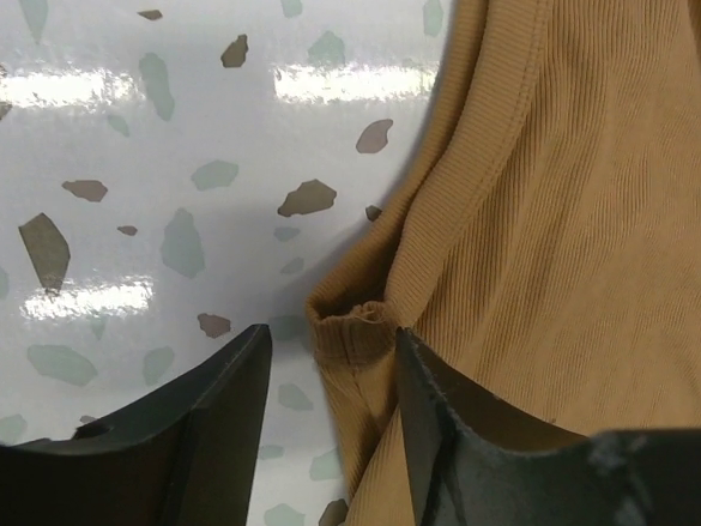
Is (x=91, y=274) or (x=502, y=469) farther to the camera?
(x=91, y=274)

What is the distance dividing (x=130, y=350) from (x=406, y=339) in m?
0.090

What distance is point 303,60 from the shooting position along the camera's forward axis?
0.452 ft

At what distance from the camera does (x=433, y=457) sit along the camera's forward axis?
84 mm

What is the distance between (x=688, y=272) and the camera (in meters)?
0.197

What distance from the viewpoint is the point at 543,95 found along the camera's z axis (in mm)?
154

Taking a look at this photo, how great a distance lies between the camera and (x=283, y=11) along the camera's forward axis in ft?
0.435

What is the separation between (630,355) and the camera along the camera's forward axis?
0.206 meters

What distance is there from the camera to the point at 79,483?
4.7cm

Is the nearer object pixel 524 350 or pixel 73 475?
pixel 73 475

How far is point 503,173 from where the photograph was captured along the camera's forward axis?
0.161m

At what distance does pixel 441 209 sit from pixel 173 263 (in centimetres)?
8.9

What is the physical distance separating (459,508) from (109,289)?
123 millimetres

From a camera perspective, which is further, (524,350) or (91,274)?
(524,350)

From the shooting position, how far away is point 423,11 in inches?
5.58

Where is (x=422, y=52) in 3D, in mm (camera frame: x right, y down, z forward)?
(23, -66, 145)

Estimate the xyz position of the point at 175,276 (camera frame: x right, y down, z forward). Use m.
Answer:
(-0.055, 0.004, 0.148)

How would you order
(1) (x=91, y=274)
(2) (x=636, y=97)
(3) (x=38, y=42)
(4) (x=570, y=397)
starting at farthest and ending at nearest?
(4) (x=570, y=397), (2) (x=636, y=97), (1) (x=91, y=274), (3) (x=38, y=42)

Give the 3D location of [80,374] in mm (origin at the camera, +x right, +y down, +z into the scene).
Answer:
(-87, 36, 151)

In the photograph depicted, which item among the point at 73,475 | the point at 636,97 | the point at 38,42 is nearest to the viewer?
the point at 73,475

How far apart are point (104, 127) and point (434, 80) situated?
0.100m

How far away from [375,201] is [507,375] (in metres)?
0.093

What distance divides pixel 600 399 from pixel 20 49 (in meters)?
0.247
